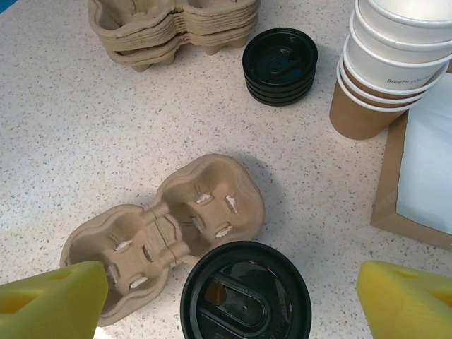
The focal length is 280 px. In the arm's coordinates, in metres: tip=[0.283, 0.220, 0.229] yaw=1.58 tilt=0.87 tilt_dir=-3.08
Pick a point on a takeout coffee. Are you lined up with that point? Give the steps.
Takeout coffee: pixel (246, 295)
Going straight down, the gripper lands at: (241, 283)
Offset right in the picture ≈ 0.003 m
Offset up in the picture ≈ -0.008 m
Picture right, in the arm's axes = (cos(yaw), sin(yaw)) = (cos(1.58), sin(1.58)) = (-0.009, 1.000)
Picture up, in the arm's axes = (-sin(yaw), cos(yaw)) = (-1.000, -0.009)
Move = offset right × picture right + offset up × picture up = 0.003 × (-0.009, 1.000) + (-0.008) × (-1.000, -0.009) = (0.008, 0.003) m
Goal = tip + move = (0.283, 0.220) + (0.008, 0.003) = (0.291, 0.223) m
Length of the move = √(0.008² + 0.003²) = 0.009 m
Lined up (within 0.02 m)? 0.009 < 0.02, so yes
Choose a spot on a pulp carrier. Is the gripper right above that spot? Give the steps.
Pulp carrier: pixel (165, 225)
Going straight down, the gripper lands at: (241, 283)
Offset right in the picture ≈ -0.077 m
Offset up in the picture ≈ 0.058 m
Picture right, in the arm's axes = (cos(yaw), sin(yaw)) = (cos(1.58), sin(1.58)) = (-0.009, 1.000)
Picture up, in the arm's axes = (-sin(yaw), cos(yaw)) = (-1.000, -0.009)
Move = offset right × picture right + offset up × picture up = -0.077 × (-0.009, 1.000) + 0.058 × (-1.000, -0.009) = (-0.057, -0.078) m
Goal = tip + move = (0.283, 0.220) + (-0.057, -0.078) = (0.226, 0.142) m
Length of the move = √((-0.057)² + (-0.078)²) = 0.097 m
Lined up (within 0.02 m)? 0.097 ≥ 0.02, so no
